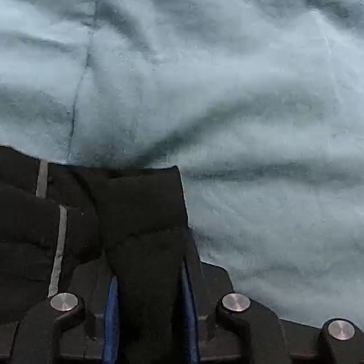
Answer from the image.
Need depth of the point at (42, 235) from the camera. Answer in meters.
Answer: 0.104
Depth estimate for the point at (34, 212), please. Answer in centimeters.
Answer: 10.3
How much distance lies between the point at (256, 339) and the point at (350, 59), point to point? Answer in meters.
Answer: 0.121
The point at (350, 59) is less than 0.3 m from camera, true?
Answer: yep
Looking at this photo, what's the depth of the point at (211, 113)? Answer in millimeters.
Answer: 120
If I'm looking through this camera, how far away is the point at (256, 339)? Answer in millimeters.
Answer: 66
